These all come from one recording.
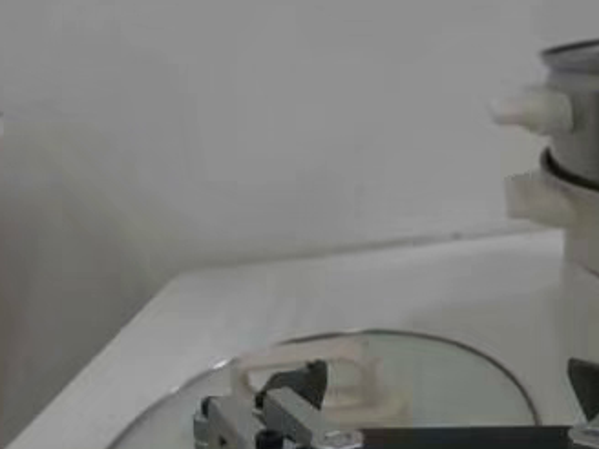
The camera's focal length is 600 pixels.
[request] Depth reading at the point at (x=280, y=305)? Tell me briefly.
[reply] About 617 millimeters from the camera.
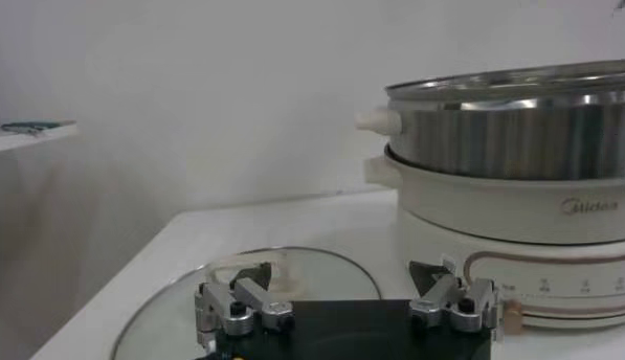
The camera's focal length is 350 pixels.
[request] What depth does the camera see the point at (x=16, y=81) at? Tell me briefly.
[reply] 675 millimeters from the camera.
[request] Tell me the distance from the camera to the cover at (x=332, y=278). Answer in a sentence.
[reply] The cover at (x=332, y=278) sits about 427 millimeters away.
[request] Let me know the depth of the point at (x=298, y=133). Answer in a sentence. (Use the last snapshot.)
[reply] The depth is 687 millimeters.
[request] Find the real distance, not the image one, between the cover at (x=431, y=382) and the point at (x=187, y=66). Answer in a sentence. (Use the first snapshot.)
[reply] It's about 454 millimeters.
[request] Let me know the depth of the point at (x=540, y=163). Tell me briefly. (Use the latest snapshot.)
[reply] Close to 255 millimeters.
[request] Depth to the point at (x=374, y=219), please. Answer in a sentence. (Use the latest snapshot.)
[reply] It's about 588 millimeters away.
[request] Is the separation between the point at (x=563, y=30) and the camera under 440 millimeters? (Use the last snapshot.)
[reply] no
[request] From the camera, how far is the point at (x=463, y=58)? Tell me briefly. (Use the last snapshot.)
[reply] 636 millimeters.
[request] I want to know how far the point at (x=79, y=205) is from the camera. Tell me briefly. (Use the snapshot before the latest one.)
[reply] Estimated at 779 millimeters.
